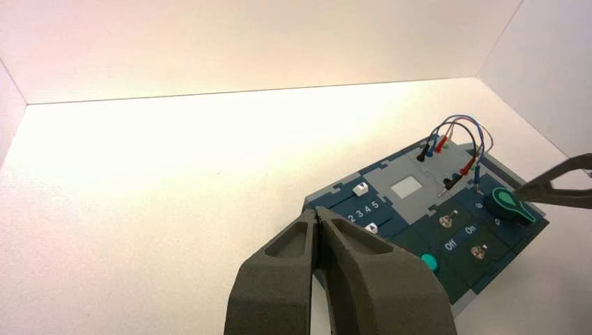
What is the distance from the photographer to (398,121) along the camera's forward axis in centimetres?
69.6

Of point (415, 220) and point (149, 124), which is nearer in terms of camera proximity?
point (415, 220)

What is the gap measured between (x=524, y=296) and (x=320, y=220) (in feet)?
1.630

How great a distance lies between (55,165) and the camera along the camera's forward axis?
0.493 m

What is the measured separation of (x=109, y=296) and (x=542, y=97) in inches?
38.08

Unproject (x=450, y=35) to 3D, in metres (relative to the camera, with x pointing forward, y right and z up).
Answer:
(0.754, 0.392, 0.335)

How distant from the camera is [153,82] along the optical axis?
24.14 inches

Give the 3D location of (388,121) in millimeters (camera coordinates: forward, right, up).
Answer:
(691, 214, 107)

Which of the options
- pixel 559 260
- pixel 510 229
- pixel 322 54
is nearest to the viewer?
pixel 510 229

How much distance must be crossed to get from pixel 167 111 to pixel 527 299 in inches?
27.73

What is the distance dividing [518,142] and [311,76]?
51.1 centimetres

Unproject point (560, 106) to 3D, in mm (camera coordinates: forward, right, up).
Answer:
(695, 616, 145)

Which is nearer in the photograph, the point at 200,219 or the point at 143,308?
the point at 143,308

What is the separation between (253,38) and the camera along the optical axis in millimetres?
608

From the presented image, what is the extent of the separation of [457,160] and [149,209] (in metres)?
0.504

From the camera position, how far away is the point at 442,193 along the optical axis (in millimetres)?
449

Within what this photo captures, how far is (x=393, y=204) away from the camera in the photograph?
0.423 metres

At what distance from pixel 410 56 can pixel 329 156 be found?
38.3cm

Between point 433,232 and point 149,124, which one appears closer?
point 433,232

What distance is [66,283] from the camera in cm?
37.9

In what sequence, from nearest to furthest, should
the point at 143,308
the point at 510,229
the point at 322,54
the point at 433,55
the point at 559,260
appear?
the point at 143,308 → the point at 510,229 → the point at 559,260 → the point at 322,54 → the point at 433,55

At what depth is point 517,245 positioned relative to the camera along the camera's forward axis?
15.82 inches

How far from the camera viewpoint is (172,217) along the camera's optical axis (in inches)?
18.10
